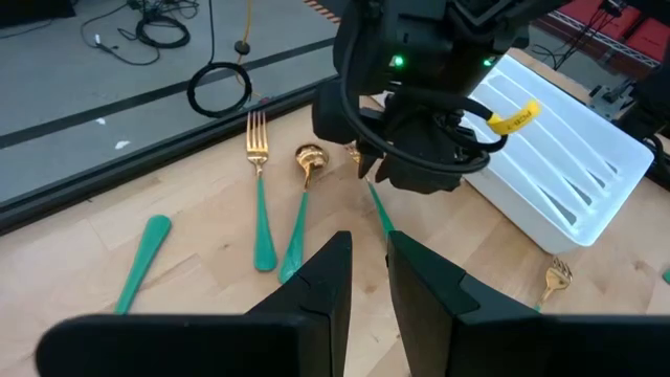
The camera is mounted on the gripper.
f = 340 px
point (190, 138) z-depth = 39.3 centimeters.
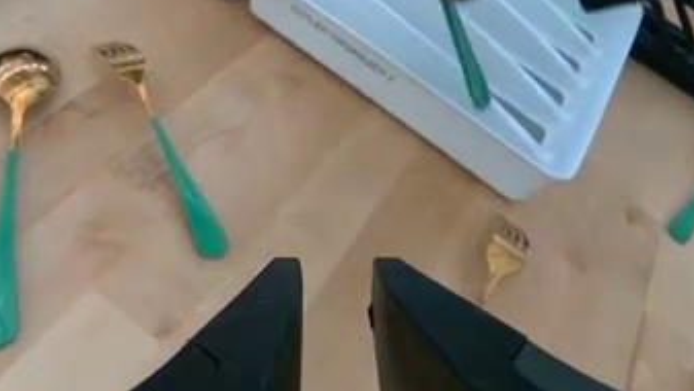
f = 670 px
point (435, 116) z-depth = 46.7 centimeters.
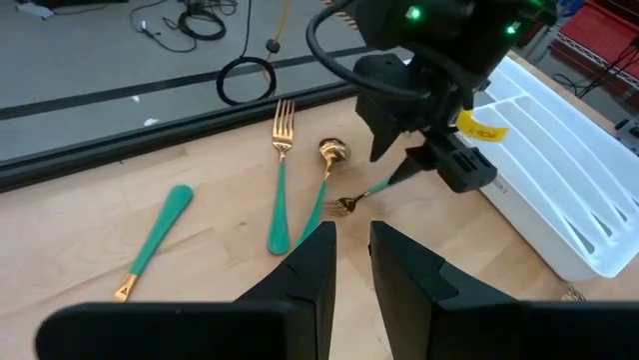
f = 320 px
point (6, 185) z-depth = 28.7 centimeters.
